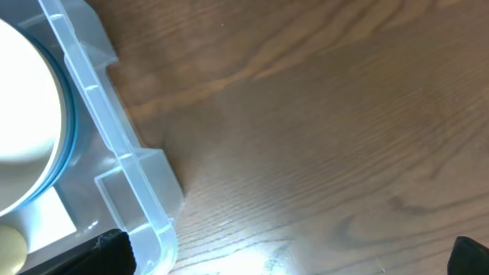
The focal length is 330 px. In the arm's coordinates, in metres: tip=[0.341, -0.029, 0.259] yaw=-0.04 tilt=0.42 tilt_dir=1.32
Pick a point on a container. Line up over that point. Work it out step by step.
Container: pixel (117, 187)
Spot straight below the gripper: (264, 168)
Gap right in the picture: about -0.153 m
Gap up in the picture: about -0.018 m
Picture right, in the arm's axes = (cos(yaw), sin(yaw)) = (cos(-0.04), sin(-0.04)) = (0.999, -0.040)
Picture up, in the arm's axes = (-sin(yaw), cos(yaw)) = (0.040, 0.999)
Move = gap right * picture right + gap up * picture up = -0.153 * (0.999, -0.040) + (-0.018) * (0.040, 0.999) = (-0.154, -0.012) m
New position = tip + move = (0.341, -0.029) + (-0.154, -0.012) = (0.187, -0.041) m
Length of the move = sqrt((-0.154)^2 + (-0.012)^2) = 0.154 m
Already lined up (within 0.02 m)? 0.154 >= 0.02, so no
